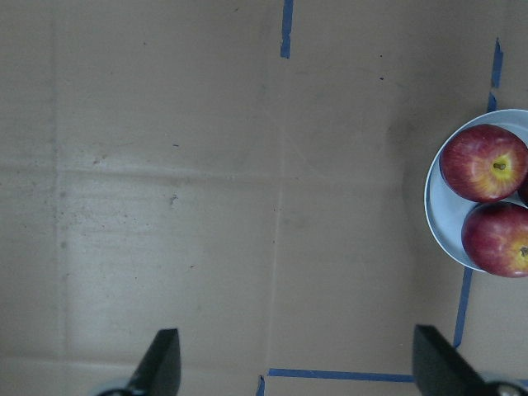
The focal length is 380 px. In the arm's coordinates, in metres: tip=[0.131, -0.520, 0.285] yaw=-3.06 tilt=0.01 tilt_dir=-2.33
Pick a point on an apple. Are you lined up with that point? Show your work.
Apple: pixel (484, 160)
Spot straight below the gripper: (274, 227)
Error right in the image ≈ 0.203 m
Error up in the image ≈ 0.073 m
Image right, in the arm's axes = (cos(yaw), sin(yaw)) = (cos(-3.06), sin(-3.06)) = (-0.997, -0.082)
Image up, in the arm's axes = (-sin(yaw), cos(yaw)) = (0.082, -0.997)
Move = error right × image right + error up × image up = 0.203 × (-0.997, -0.082) + 0.073 × (0.082, -0.997) = (-0.196, -0.089) m
New position = tip + move = (0.131, -0.520) + (-0.196, -0.089) = (-0.065, -0.609) m
Distance to move = √((-0.196)² + (-0.089)²) = 0.215 m
Lined up (within 0.02 m)? 0.215 ≥ 0.02, so no
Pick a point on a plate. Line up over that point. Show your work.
Plate: pixel (448, 209)
Spot straight below the gripper: (274, 227)
Error right in the image ≈ 0.202 m
Error up in the image ≈ 0.017 m
Image right, in the arm's axes = (cos(yaw), sin(yaw)) = (cos(-3.06), sin(-3.06)) = (-0.997, -0.082)
Image up, in the arm's axes = (-sin(yaw), cos(yaw)) = (0.082, -0.997)
Move = error right × image right + error up × image up = 0.202 × (-0.997, -0.082) + 0.017 × (0.082, -0.997) = (-0.200, -0.034) m
New position = tip + move = (0.131, -0.520) + (-0.200, -0.034) = (-0.069, -0.554) m
Distance to move = √((-0.200)² + (-0.034)²) = 0.203 m
Lined up to begin with (within 0.02 m)? 0.203 ≥ 0.02, so no
